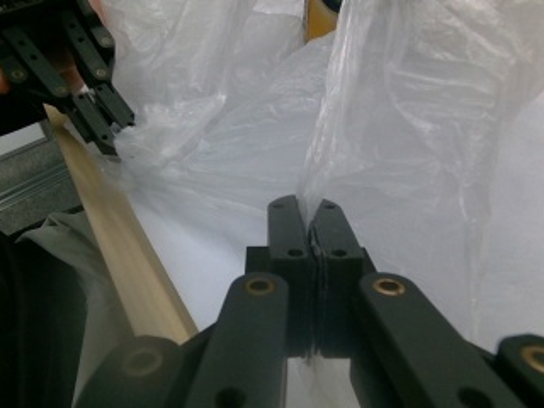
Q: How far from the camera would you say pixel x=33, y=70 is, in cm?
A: 19.6 cm.
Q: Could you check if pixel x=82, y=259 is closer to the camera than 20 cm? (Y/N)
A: N.
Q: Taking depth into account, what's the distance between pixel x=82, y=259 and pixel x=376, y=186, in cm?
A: 25.4 cm.
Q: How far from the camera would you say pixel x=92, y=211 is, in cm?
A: 23.0 cm.
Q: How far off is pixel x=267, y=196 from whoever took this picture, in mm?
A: 209 mm.
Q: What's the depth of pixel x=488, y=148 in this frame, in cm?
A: 21.6 cm.
